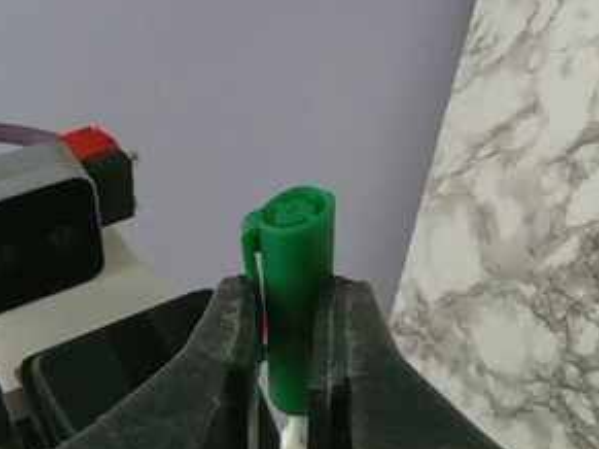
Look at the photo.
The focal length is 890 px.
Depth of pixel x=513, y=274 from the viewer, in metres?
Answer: about 0.653 m
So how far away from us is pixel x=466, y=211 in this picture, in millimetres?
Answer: about 753 mm
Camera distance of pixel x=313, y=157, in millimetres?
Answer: about 855 mm
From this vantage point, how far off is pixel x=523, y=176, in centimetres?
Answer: about 67.9 cm
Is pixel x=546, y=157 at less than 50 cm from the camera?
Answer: no
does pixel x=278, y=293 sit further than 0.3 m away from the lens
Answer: no
